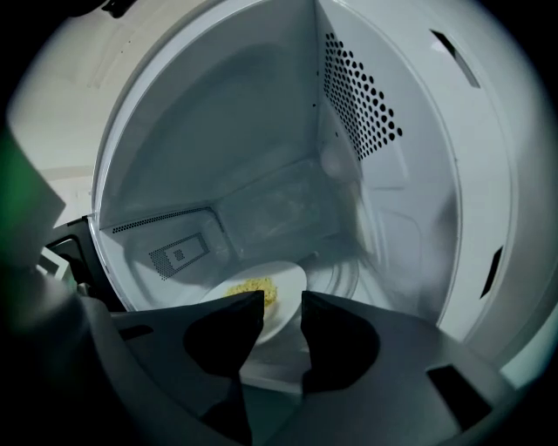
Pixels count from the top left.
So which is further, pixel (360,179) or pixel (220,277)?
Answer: Farther: pixel (220,277)
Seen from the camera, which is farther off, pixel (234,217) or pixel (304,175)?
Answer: The farther one is pixel (234,217).
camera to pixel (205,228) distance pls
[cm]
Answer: Looks like 30.4 centimeters.
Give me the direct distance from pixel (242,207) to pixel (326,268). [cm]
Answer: Close to 24.3 centimeters.
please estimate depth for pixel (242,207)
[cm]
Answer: It's roughly 32.4 centimeters from the lens.
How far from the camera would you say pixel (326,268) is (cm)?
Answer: It's roughly 17.2 centimeters from the lens.
